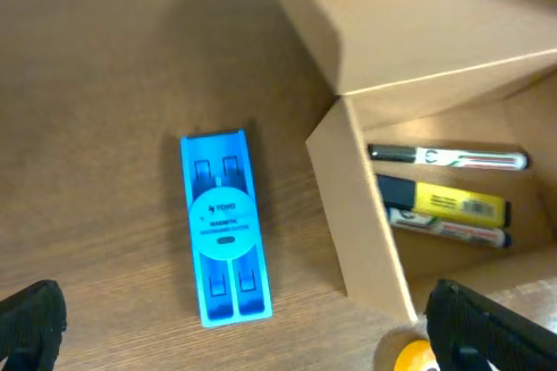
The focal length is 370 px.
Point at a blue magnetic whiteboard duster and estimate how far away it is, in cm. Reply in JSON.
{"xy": [229, 261], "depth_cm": 27.2}
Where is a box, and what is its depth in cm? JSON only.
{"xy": [446, 45], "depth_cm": 23.7}
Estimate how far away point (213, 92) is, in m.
0.316
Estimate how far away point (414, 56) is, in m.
0.232
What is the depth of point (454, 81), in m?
0.236
